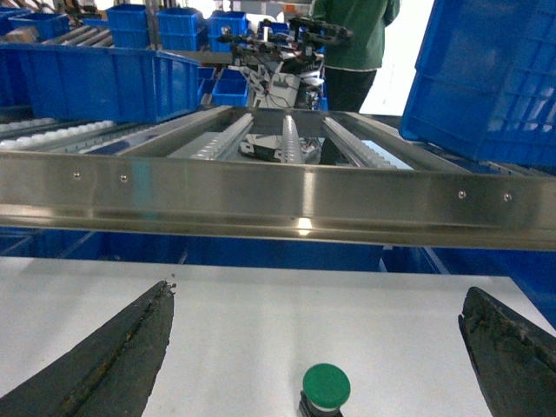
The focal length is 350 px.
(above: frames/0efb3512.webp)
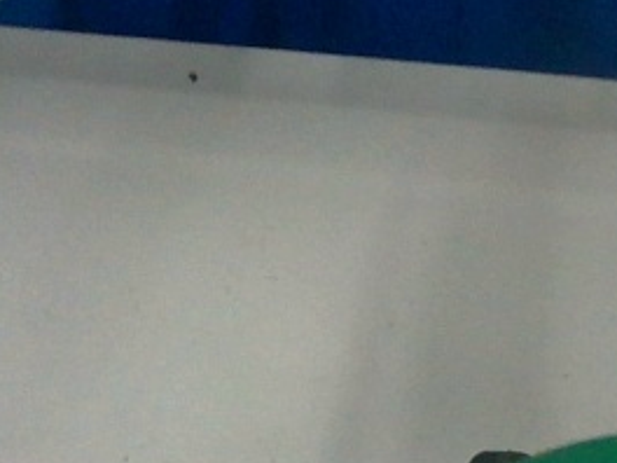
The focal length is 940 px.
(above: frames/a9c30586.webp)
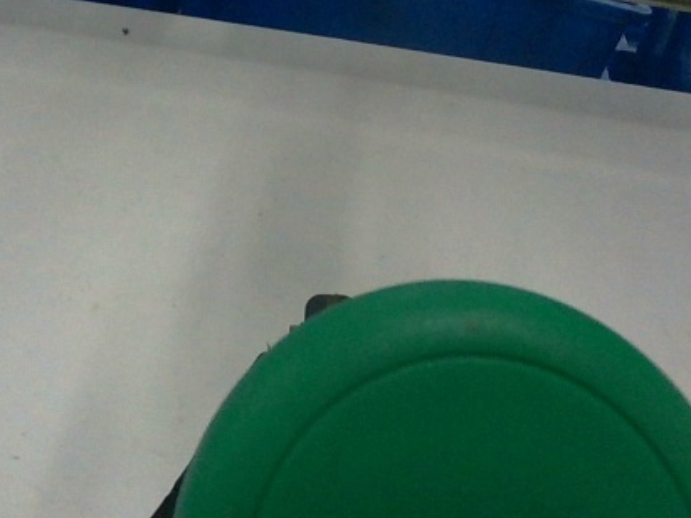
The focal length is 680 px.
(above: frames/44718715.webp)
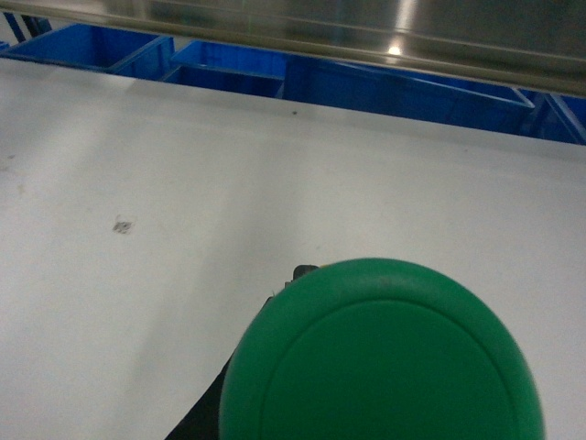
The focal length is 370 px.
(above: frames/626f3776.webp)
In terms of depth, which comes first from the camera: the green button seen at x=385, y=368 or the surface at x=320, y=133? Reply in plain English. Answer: Pretty sure it's the green button seen at x=385, y=368.
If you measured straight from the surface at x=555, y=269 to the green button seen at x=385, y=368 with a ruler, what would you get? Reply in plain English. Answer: Somewhere around 342 mm.
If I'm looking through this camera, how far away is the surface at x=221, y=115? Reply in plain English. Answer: It's about 443 mm away.
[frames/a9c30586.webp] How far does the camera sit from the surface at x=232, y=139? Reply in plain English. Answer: About 420 mm.
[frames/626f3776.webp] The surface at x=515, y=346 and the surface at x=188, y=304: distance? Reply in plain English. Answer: 252 mm or so.
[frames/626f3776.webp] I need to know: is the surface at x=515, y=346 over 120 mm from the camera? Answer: No.
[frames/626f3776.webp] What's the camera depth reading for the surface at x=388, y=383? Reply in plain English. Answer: 63 mm.
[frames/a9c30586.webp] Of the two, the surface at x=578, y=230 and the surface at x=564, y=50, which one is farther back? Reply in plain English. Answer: The surface at x=564, y=50 is more distant.
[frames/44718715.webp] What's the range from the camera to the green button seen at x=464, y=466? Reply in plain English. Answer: About 67 mm from the camera.
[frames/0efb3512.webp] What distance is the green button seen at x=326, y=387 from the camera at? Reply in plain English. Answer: Depth: 275 mm.
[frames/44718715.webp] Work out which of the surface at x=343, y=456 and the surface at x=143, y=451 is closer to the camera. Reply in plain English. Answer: The closer one is the surface at x=343, y=456.
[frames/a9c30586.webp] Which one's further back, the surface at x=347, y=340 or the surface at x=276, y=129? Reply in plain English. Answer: I'd go with the surface at x=276, y=129.
